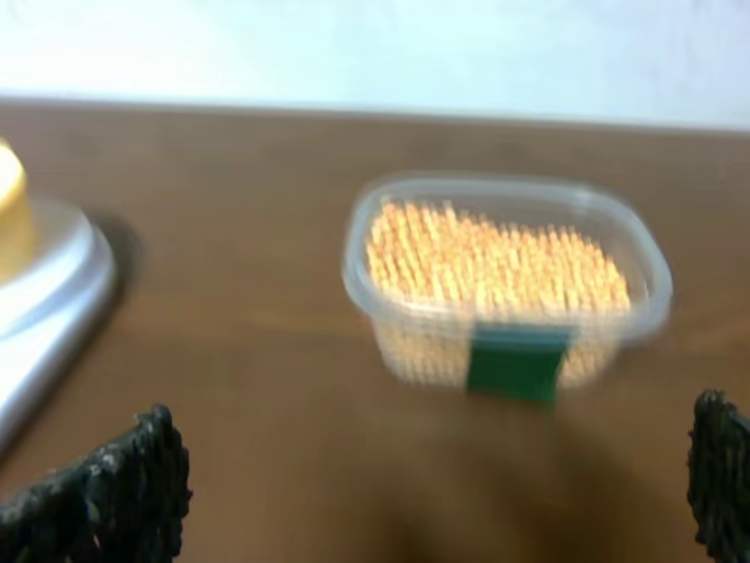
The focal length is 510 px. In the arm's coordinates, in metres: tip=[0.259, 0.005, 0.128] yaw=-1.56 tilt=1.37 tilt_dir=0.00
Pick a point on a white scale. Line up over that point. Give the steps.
White scale: at (5, 338)
Going straight down, the gripper lands: below the picture
Offset right in the picture ~ -0.210 m
Offset up in the picture ~ 0.129 m
Picture right, in the arm's axes = (cos(yaw), sin(yaw)) = (cos(-1.56), sin(-1.56)) = (0.011, -1.000)
Picture up, in the arm's axes = (-sin(yaw), cos(yaw)) = (1.000, 0.011)
Move = offset right * picture right + offset up * picture up = -0.210 * (0.011, -1.000) + 0.129 * (1.000, 0.011) = (0.127, 0.211) m
Target = tip + move = (0.259, 0.005) + (0.127, 0.211) = (0.386, 0.216) m
Length of the move = sqrt(0.127**2 + 0.211**2) = 0.246 m
Already lined up (within 0.02 m)? 0.246 >= 0.02, so no
